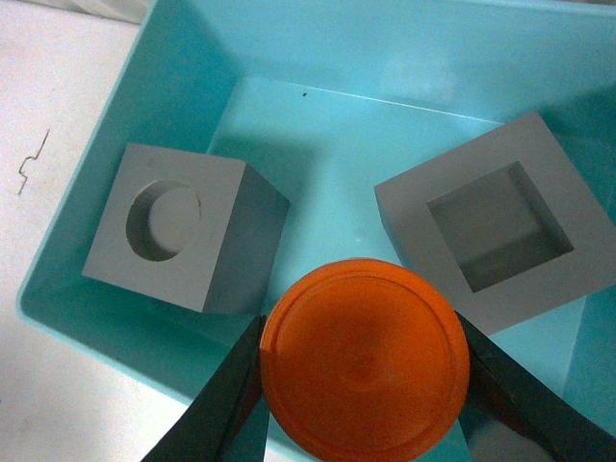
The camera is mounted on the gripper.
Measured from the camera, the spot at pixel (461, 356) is 8.1cm away.
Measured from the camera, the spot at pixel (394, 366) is 8.3cm away.
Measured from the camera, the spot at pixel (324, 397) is 8.3cm away.
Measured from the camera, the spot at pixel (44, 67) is 41.7cm away.
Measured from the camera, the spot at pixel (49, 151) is 38.6cm away.
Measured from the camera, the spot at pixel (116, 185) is 24.6cm away.
